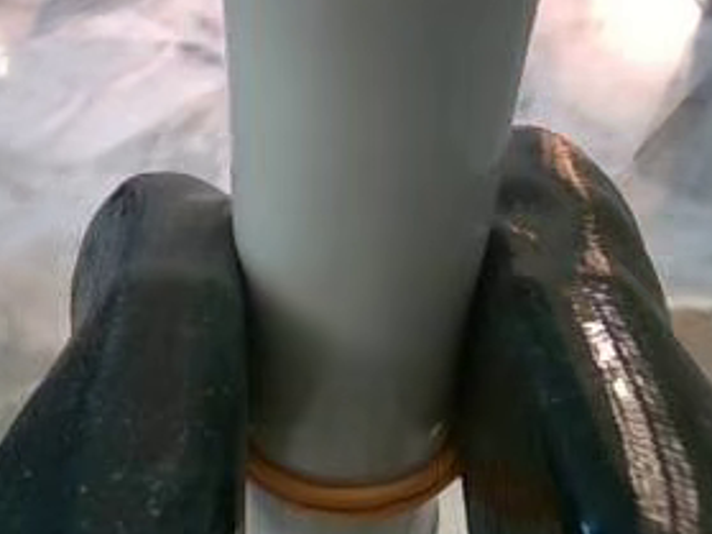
[request] How far into the scene is the spot at pixel (384,289), counting from the camera?
A. 38 mm
B. 158 mm
C. 78 mm
[reply] C. 78 mm
[request] For the log: distance between the spot at pixel (269,476) and the smooth off-white plastic broom handle at pixel (384,24)?
A. 27 mm
B. 47 mm
[reply] B. 47 mm
[request] Check whether the distance from the camera to the smooth off-white plastic broom handle at pixel (384,24) is below 50 mm.
A. No
B. Yes
[reply] A. No
[request] Which has the larger distance to the camera, the spot at pixel (269,476) or the spot at pixel (287,98)?
A. the spot at pixel (269,476)
B. the spot at pixel (287,98)
[reply] A. the spot at pixel (269,476)
[request] Can you tell how far the spot at pixel (350,95) is from the camera?
A. 164 mm
B. 66 mm
C. 104 mm
D. 42 mm
[reply] B. 66 mm
[request] Is the spot at pixel (700,187) nearer to the camera than the spot at pixel (363,376), or the other way round?
A. the spot at pixel (363,376)
B. the spot at pixel (700,187)
[reply] A. the spot at pixel (363,376)
